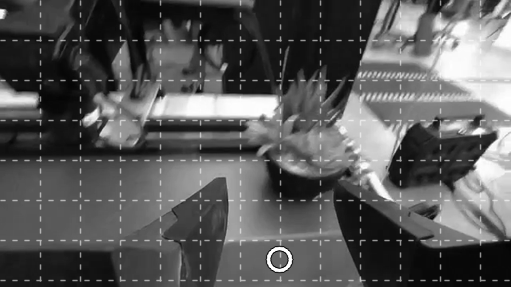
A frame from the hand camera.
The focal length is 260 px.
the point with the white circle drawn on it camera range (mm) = 198
